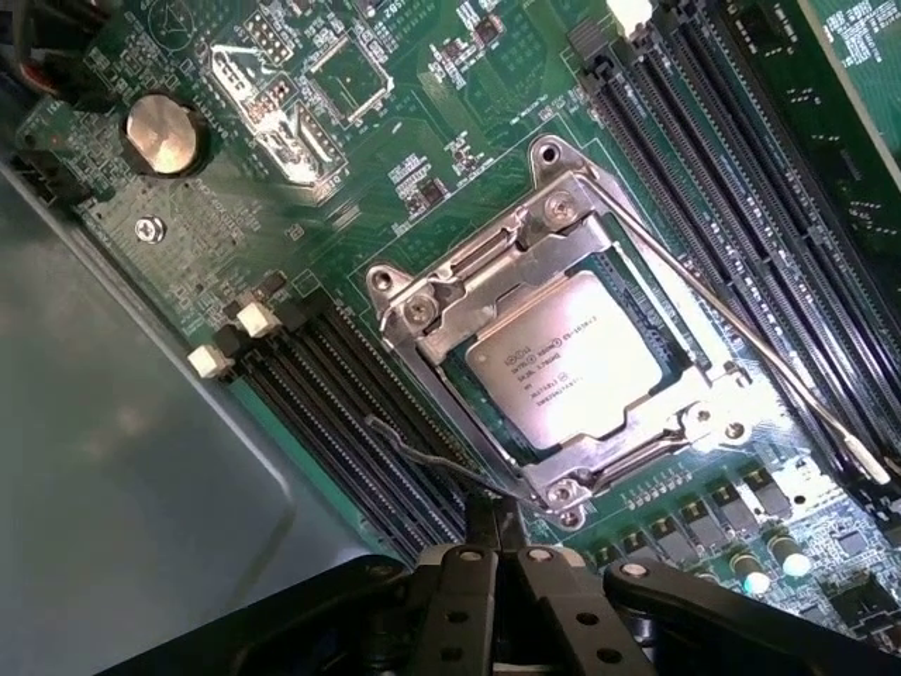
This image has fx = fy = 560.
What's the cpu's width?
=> 4.2 cm
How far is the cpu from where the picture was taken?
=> 15.2 cm
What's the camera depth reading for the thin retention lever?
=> 14.8 cm
